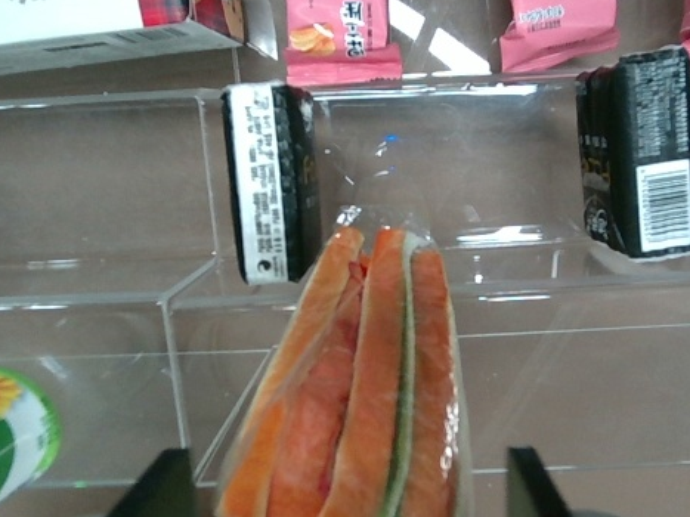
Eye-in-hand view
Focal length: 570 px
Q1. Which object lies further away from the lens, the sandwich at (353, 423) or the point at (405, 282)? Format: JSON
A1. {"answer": "point at (405, 282)"}

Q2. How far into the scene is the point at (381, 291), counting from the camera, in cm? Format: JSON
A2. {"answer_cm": 18}

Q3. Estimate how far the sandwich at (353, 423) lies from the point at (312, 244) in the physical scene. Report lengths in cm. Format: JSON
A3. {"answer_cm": 11}

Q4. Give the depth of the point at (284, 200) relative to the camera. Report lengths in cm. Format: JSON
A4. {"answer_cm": 21}

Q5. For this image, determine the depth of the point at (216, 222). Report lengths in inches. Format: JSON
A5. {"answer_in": 14}

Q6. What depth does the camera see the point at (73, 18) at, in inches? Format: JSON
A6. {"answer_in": 9}

